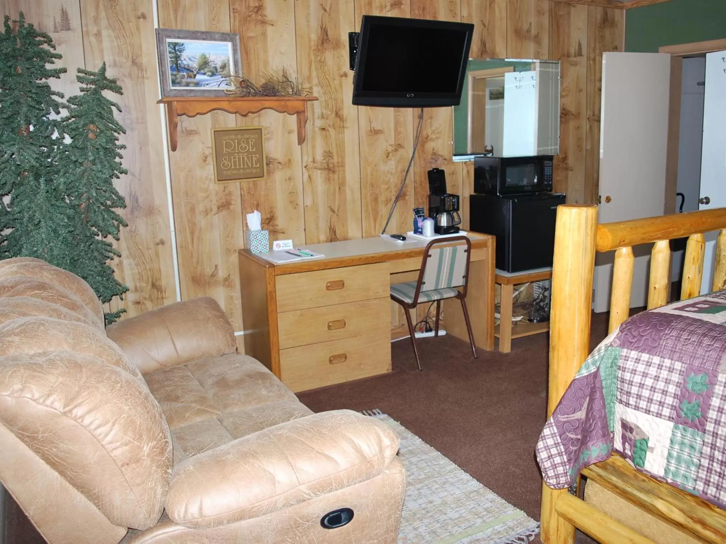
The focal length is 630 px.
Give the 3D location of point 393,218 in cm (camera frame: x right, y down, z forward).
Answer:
(20, -35, 415)

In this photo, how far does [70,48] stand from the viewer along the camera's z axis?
10.3 ft

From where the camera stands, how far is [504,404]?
3.19 metres

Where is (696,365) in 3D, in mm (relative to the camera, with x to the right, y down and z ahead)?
(838, 235, 1581)

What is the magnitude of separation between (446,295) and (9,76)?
2433 mm

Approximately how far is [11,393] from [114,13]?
2.63 meters

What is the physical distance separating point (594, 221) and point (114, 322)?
238 centimetres

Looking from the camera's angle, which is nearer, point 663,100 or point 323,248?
point 323,248

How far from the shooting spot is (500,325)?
3.94 metres

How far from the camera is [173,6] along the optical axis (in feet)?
10.9

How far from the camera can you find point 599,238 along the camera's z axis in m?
1.94

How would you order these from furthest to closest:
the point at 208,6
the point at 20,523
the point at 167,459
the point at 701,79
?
1. the point at 701,79
2. the point at 208,6
3. the point at 20,523
4. the point at 167,459

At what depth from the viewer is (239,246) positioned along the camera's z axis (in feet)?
12.1

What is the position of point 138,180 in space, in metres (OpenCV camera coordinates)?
(-1.20, -0.49, 3.36)

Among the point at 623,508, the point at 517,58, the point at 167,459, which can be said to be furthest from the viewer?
the point at 517,58

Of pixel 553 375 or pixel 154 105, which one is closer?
pixel 553 375

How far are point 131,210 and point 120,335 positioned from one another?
1.11 meters

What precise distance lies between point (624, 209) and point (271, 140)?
264 centimetres

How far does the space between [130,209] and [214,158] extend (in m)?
0.53

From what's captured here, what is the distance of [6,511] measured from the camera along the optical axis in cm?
236

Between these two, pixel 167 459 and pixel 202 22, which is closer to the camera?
pixel 167 459

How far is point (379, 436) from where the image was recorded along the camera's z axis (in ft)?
5.13

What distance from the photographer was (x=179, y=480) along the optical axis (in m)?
1.42
